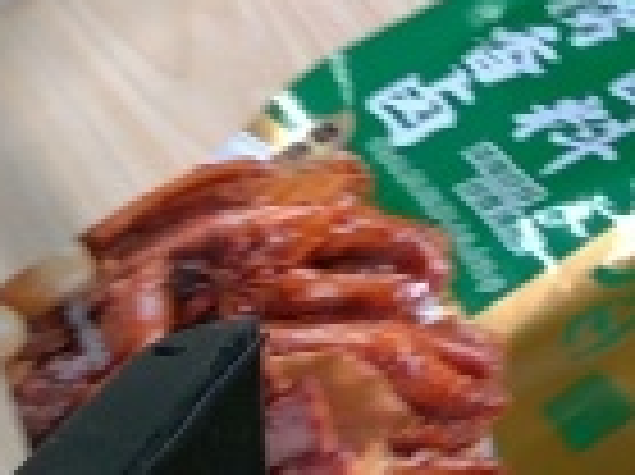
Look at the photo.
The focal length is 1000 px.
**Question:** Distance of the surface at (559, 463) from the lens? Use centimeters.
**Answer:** 16.4 cm

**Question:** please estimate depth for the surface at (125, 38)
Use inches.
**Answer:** 12.1 in

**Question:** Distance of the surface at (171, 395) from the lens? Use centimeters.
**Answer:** 8.4 cm

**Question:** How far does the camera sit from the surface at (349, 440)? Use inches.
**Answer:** 7.5 in

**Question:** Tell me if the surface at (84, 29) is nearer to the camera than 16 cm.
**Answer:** Nope

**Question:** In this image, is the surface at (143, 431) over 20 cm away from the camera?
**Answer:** Nope

